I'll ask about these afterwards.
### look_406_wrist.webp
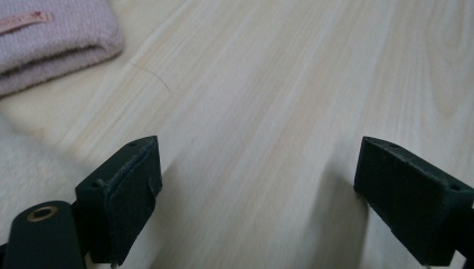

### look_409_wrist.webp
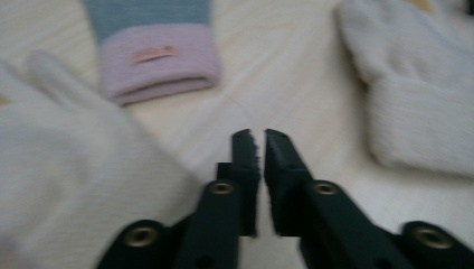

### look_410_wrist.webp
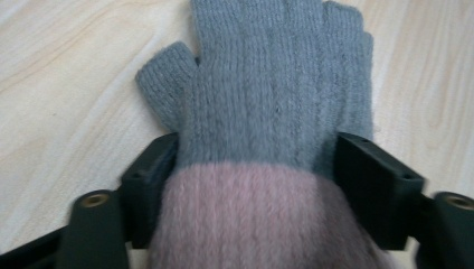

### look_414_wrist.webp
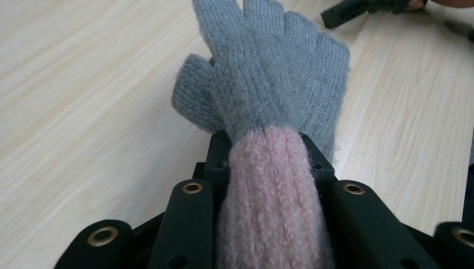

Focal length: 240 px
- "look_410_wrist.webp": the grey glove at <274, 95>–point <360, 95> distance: 4 cm.
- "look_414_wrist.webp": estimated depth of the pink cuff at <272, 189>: 7 cm.
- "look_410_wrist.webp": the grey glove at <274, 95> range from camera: 9 cm.
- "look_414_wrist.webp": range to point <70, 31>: 21 cm.
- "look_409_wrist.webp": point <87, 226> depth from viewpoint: 13 cm.
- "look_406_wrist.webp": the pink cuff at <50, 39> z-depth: 11 cm.
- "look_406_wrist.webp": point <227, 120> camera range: 12 cm.
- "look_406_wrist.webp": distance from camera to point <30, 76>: 12 cm.
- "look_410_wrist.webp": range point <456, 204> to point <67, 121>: 14 cm.
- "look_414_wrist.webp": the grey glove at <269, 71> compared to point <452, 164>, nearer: The grey glove at <269, 71>.
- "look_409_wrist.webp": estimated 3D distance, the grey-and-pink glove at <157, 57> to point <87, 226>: 11 cm.
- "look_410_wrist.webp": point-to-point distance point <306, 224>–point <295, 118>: 4 cm.
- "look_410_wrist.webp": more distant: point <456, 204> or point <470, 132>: Point <470, 132>.
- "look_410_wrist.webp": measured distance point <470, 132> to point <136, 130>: 18 cm.
